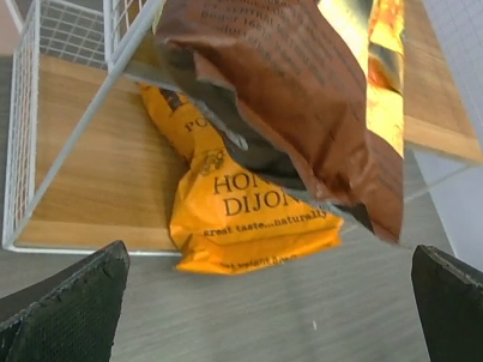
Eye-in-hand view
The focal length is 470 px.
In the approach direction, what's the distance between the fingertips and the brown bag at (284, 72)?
1 in.
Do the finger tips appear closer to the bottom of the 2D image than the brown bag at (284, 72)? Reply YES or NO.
YES.
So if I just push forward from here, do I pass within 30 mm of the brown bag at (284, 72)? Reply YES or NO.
NO.
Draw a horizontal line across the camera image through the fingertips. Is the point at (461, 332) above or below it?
Below.
